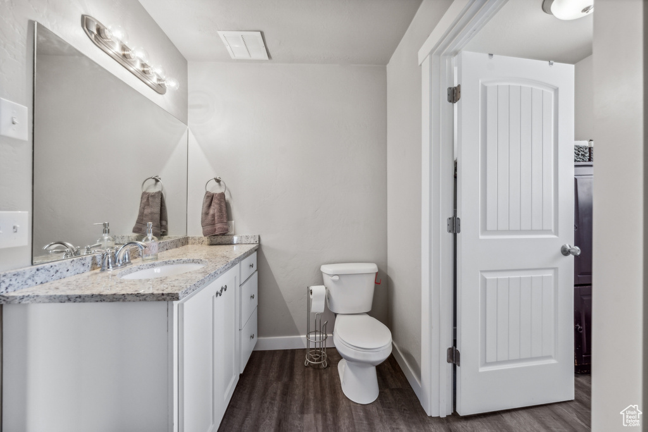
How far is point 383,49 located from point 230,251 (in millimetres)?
1866

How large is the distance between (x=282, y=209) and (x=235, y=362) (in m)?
1.12

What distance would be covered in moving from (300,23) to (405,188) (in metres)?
1.29

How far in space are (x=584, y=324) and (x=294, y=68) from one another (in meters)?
2.80

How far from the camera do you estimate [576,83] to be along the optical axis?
1.98m

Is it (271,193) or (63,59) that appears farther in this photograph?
(271,193)

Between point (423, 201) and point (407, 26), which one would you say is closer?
point (423, 201)

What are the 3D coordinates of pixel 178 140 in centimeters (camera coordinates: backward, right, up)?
(-203, -111, 58)

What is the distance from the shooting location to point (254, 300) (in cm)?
201

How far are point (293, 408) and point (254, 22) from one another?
7.79 ft

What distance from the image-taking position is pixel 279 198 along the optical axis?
2.19m

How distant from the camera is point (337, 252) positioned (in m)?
2.21

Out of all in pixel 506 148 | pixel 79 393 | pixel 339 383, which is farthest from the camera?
pixel 339 383

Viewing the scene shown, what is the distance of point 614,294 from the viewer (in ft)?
1.90

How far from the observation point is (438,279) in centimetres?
142

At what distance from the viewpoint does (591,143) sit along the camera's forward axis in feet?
6.15

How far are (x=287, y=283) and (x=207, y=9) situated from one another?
195 centimetres

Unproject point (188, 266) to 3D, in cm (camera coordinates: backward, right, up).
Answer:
(-153, -78, -29)

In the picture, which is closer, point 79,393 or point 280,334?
point 79,393

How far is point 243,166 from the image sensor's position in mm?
2166

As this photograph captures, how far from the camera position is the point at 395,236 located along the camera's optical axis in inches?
80.0

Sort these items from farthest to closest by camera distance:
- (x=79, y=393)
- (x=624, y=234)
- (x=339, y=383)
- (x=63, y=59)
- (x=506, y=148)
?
(x=339, y=383) → (x=506, y=148) → (x=63, y=59) → (x=79, y=393) → (x=624, y=234)

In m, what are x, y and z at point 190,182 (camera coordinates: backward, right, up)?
(-2.17, -1.08, 0.27)
